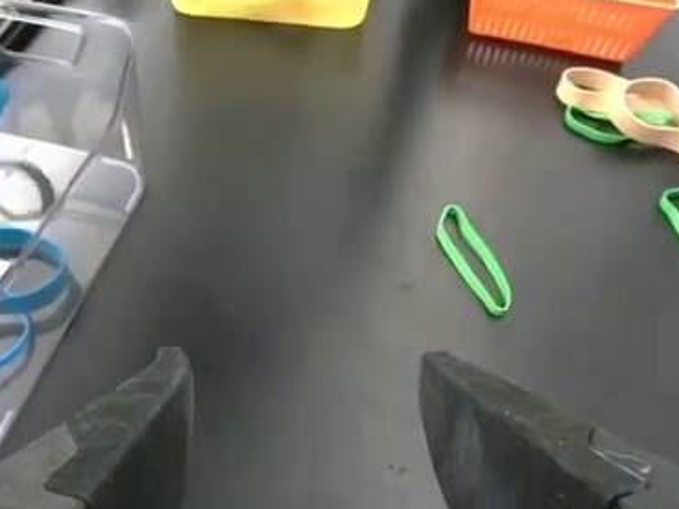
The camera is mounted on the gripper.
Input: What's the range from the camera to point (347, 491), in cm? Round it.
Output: Somewhere near 29 centimeters.
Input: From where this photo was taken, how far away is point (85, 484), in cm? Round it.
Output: The depth is 6 centimeters.
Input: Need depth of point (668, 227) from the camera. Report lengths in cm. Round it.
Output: Close to 42 centimeters.
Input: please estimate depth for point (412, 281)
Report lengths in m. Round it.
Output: Close to 0.37 meters.
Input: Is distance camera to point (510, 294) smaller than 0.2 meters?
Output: no
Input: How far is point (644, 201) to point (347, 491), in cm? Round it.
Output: My estimate is 28 centimeters.
